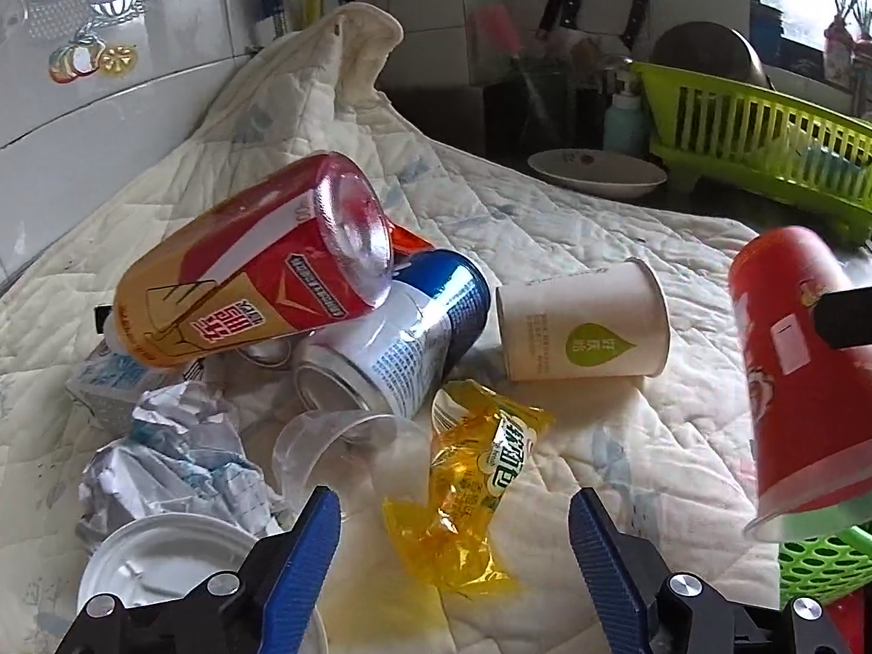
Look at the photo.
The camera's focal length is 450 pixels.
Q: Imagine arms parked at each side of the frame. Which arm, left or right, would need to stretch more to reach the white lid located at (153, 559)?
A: Right
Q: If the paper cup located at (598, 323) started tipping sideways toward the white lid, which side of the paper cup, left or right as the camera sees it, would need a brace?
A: Left
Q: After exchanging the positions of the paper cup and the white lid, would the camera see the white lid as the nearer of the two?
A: No
